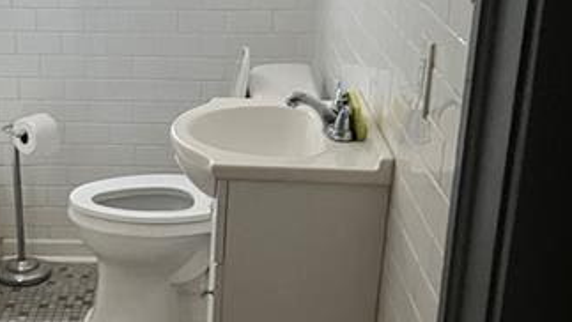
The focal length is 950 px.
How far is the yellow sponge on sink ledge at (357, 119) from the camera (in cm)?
198.1
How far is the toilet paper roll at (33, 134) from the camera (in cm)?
313.1
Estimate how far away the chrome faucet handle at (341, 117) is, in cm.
198.7
